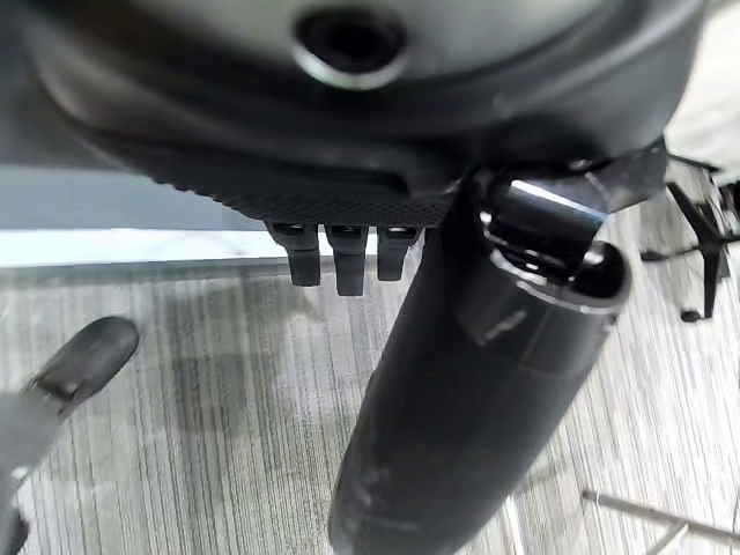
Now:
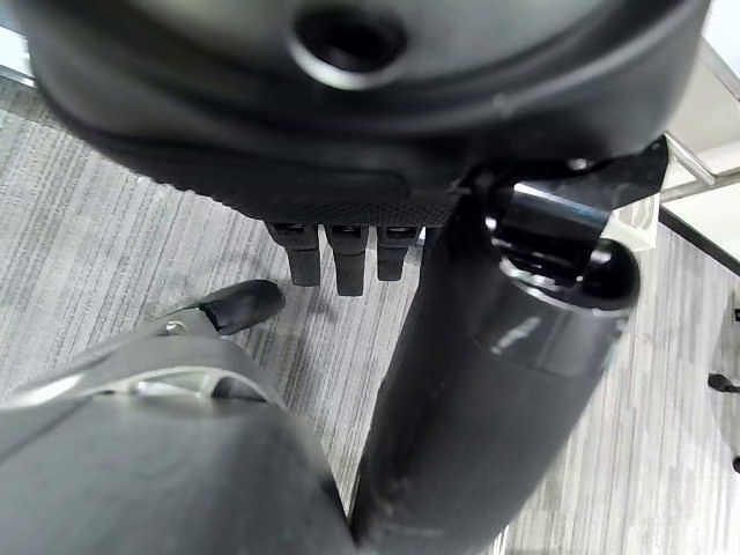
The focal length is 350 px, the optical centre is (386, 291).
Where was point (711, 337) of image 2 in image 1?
[631, 218]
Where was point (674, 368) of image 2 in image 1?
hidden
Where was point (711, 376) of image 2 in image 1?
[641, 253]
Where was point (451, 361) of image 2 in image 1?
on the gripper
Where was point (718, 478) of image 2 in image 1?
[673, 337]
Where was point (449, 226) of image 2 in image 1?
on the gripper
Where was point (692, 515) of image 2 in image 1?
[661, 378]
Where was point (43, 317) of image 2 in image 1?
out of view
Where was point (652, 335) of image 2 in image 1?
hidden
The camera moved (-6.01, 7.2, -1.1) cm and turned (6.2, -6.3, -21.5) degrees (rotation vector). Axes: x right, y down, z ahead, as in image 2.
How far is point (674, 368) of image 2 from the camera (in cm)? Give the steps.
Match in image 1: hidden, so can't triangulate
Depth by eye ≈ 96.6 cm
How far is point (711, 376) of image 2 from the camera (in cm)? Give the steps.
Match in image 1: (641, 253)
Lens distortion: small
With the camera's turn undone = (641, 253) rotated by (-6.2, 6.3, 21.5) degrees = (696, 402)
Parallax in y = 402 - 376 = 26 px
Pixels from centre = 402 - 291 = 111 px
Depth = (focal length × move down - pixels from centre × move ahead) / parallax = (350 × 7.2 - 111 × (-1.1)) / 26 = (2520 - (-122.1)) / 26 = 2642.1 / 26 = 101.6 cm
